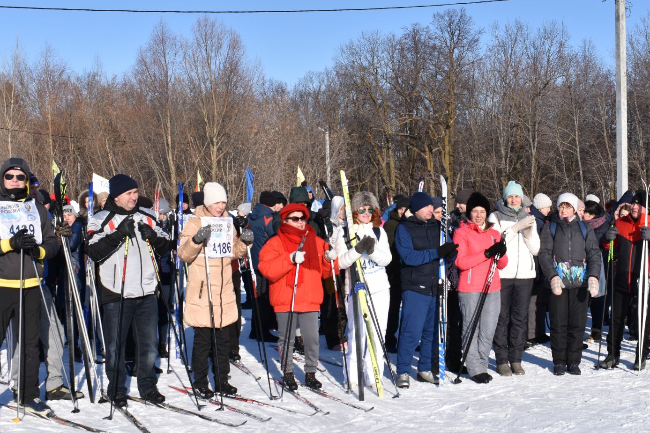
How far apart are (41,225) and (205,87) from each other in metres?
29.9

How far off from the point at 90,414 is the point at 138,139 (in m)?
33.0

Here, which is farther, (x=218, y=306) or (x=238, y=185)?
(x=238, y=185)

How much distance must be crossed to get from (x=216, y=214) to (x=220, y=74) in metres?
29.6

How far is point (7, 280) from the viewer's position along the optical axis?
5896 mm

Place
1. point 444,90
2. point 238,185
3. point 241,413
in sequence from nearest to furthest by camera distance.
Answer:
point 241,413
point 238,185
point 444,90

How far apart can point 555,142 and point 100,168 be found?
24811 millimetres

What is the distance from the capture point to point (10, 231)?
5.90m

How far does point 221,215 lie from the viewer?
265 inches

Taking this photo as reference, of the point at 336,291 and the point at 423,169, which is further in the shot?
the point at 423,169

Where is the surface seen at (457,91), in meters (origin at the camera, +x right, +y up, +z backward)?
(7.69, 7.28, -40.90)

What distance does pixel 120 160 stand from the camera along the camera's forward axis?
39.6 meters

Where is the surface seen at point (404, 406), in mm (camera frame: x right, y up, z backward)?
(730, -1733, -6522)

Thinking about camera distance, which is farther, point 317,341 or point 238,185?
point 238,185

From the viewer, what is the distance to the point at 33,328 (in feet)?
19.9

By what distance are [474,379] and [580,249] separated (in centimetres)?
182

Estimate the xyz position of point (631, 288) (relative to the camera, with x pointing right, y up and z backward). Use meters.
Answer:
(3.40, -0.80, -7.77)

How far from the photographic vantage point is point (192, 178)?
35379mm

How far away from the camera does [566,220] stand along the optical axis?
25.2 ft

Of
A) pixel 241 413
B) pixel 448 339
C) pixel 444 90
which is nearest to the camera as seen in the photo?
pixel 241 413

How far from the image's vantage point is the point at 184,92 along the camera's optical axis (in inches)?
1397

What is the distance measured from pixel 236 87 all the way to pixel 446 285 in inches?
1156

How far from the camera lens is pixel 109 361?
641cm
